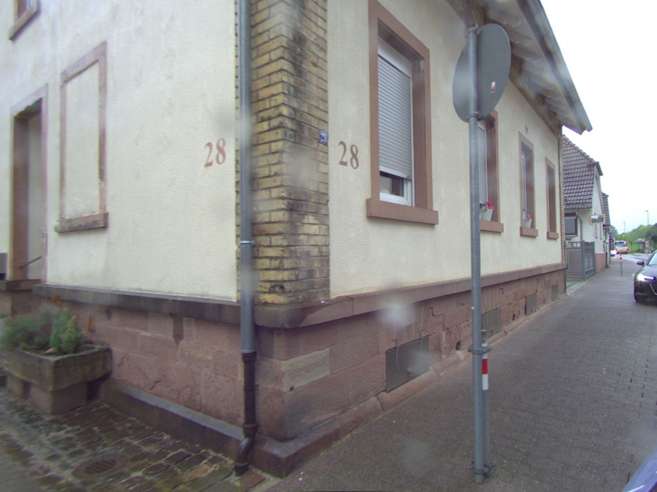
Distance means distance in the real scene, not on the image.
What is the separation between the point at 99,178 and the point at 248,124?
9.03 ft

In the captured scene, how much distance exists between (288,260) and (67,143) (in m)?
4.32

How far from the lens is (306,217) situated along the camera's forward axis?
9.67 ft

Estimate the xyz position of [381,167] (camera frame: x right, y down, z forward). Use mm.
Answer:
(508, -726, 3864)

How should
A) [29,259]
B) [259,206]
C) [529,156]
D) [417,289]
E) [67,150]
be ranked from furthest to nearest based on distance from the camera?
[529,156], [29,259], [67,150], [417,289], [259,206]

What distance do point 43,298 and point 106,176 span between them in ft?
7.79

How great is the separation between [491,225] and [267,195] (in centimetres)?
452

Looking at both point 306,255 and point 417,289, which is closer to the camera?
point 306,255

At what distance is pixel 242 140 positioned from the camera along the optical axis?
118 inches

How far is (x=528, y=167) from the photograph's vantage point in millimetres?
9108

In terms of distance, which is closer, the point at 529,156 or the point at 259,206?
the point at 259,206

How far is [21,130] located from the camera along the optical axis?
6885 millimetres

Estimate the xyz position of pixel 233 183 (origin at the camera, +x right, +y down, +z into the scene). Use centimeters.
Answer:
(-73, -47, 317)

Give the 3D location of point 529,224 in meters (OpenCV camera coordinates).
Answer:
(4.34, -0.45, 8.59)

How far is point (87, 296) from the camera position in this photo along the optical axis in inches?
189

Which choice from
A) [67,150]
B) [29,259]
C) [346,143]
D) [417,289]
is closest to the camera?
[346,143]

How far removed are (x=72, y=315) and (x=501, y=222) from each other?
6.37 m

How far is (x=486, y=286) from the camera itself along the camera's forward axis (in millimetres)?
6160

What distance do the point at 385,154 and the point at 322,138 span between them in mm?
1301

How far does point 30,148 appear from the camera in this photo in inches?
275

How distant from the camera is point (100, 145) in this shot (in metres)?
4.81

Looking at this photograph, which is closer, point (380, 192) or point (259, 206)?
point (259, 206)

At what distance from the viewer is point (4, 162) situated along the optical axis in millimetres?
7205
